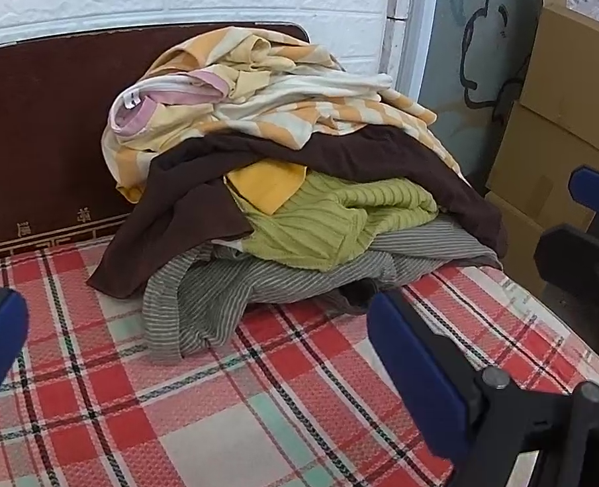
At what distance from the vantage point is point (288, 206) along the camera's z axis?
36.2 centimetres

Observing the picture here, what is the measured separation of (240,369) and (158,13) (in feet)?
1.20

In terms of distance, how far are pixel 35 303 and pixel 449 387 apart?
38.2 cm

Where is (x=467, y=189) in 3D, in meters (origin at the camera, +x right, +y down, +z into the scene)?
(0.220, -0.060, 0.496)

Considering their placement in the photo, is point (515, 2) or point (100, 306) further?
point (515, 2)

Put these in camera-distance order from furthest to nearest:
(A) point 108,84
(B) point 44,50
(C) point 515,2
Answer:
(C) point 515,2 > (A) point 108,84 > (B) point 44,50

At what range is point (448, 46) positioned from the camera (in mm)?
695

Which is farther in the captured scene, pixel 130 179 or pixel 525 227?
pixel 525 227

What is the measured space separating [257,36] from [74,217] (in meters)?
0.29

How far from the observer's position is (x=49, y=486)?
0.712ft

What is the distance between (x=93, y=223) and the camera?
436 mm

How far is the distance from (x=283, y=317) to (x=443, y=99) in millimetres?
611

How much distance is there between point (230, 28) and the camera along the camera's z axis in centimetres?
36.7

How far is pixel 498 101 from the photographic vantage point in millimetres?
967

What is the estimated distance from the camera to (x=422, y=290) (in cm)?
46.0

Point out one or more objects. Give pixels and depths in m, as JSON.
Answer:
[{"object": "dark brown garment", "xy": [186, 219], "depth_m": 0.331}, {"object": "yellow-and-cream striped garment", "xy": [318, 107], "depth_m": 0.404}, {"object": "plaid bed cover", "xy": [146, 458], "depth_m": 0.262}, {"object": "grey striped garment", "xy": [212, 299], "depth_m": 0.338}, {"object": "green knit", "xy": [331, 219], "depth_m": 0.364}]

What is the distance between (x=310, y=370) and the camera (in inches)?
14.06

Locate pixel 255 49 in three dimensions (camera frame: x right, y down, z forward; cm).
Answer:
(-3.8, -19.5, 38.0)
